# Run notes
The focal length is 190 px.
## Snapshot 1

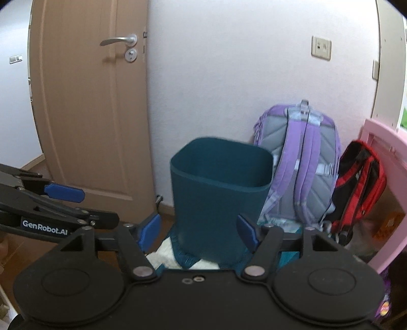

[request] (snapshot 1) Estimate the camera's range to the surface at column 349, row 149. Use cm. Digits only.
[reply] 57.9
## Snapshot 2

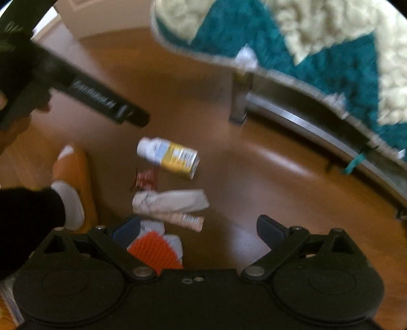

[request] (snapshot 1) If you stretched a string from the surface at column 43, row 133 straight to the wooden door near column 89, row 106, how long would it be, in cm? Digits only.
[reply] 43.0
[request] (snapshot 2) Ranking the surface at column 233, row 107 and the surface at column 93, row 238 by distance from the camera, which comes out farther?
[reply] surface at column 233, row 107
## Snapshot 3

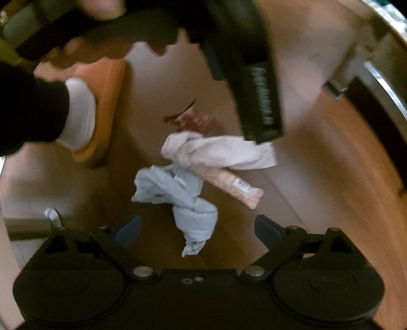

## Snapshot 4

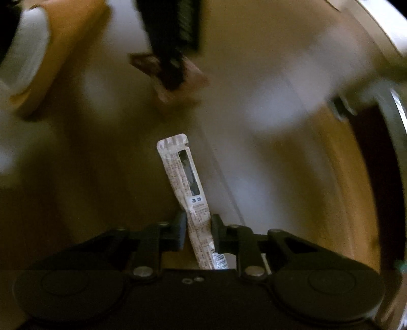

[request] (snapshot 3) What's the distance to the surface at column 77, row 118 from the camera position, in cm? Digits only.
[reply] 22.9
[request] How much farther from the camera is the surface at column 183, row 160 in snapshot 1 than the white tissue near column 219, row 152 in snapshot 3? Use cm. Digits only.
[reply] 22.8
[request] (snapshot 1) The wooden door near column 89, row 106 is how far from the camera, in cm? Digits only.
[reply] 72.0
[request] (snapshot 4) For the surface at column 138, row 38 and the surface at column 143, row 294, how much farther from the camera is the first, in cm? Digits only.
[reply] 15.0
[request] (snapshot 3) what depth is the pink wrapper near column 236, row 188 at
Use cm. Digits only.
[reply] 24.0
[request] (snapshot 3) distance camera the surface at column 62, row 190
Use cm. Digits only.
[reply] 29.1
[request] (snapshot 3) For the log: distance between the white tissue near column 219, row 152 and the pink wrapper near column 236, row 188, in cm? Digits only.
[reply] 5.1
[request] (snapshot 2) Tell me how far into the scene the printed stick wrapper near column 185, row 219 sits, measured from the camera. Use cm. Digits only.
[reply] 36.7
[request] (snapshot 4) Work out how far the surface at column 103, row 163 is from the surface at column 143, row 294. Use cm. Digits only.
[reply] 16.7
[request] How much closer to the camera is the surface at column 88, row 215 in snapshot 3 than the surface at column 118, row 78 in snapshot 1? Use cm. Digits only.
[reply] 37.1
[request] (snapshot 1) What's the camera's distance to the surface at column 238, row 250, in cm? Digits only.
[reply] 44.0
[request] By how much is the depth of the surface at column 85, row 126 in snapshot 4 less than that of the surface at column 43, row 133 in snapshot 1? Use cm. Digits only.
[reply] 63.3
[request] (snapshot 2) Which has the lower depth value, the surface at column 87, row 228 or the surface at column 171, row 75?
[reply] surface at column 87, row 228
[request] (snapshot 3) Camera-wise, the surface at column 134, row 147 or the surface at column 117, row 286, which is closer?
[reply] surface at column 117, row 286
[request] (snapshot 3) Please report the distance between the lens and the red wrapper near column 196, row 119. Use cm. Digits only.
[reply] 25.0
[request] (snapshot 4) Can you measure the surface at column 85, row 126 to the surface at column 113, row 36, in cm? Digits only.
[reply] 13.8
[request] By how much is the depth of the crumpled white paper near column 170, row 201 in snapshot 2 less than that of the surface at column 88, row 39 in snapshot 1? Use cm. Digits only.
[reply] 17.6
